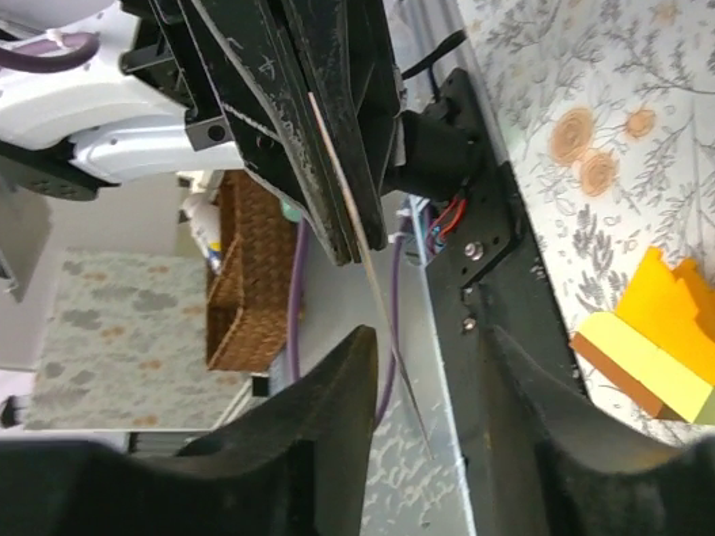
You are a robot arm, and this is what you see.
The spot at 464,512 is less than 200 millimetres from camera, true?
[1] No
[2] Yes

[1] No

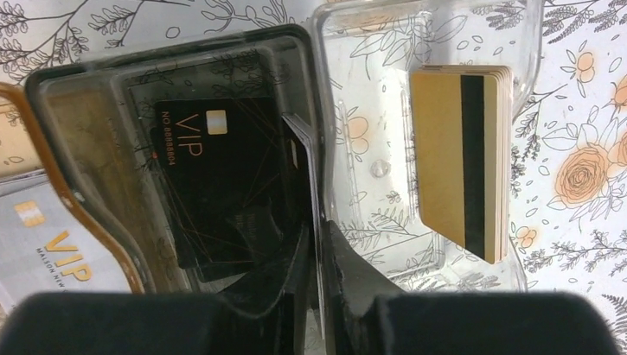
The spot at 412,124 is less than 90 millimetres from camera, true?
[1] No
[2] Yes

[1] No

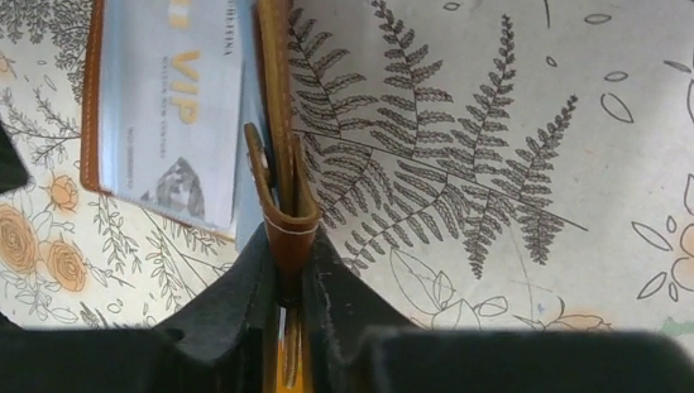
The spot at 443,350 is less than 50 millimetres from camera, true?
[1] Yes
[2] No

[1] Yes

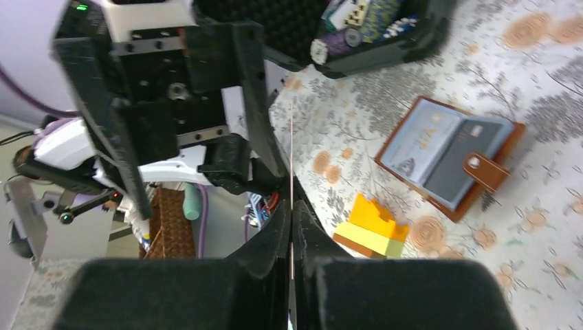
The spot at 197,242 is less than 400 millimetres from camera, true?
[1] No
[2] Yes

[1] No

